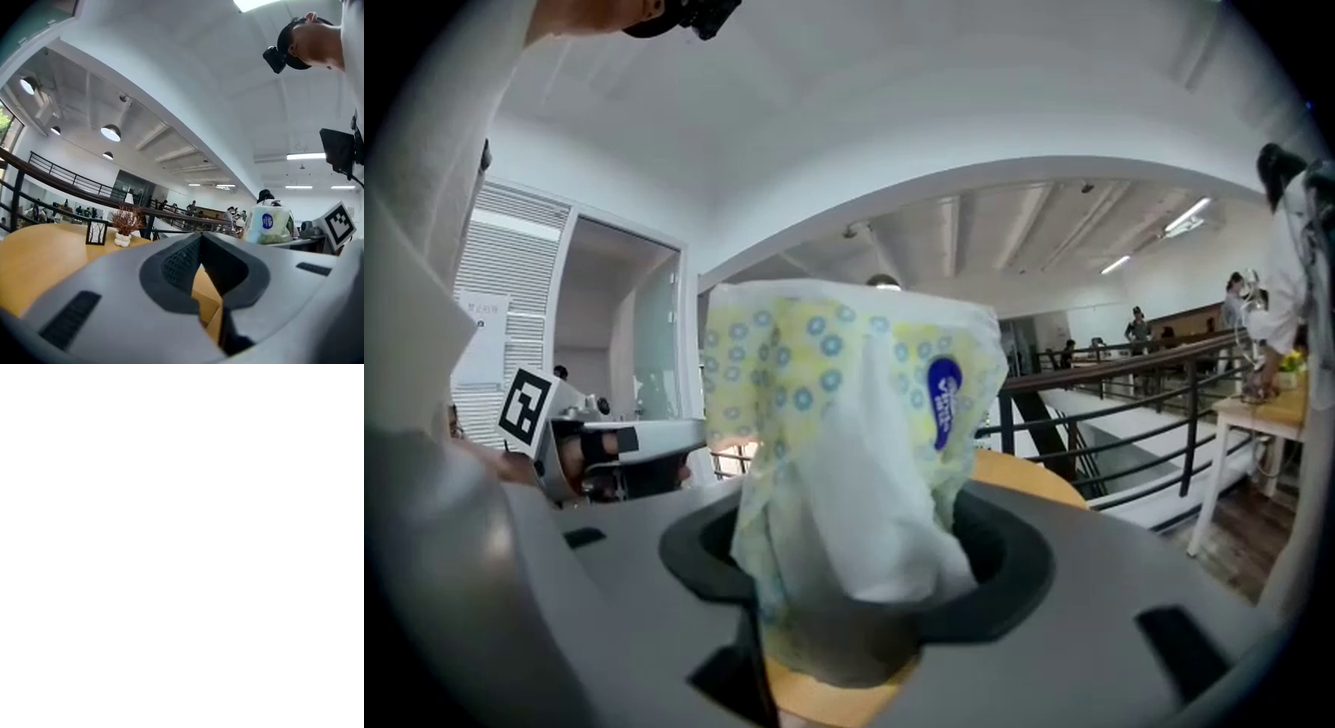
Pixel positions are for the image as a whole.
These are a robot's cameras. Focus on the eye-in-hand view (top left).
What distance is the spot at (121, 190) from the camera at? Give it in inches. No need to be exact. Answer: 199 in
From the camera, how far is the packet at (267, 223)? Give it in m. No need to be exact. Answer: 0.13 m
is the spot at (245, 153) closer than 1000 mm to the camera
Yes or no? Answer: no
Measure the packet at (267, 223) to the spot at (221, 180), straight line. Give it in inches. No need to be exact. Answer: 227 in
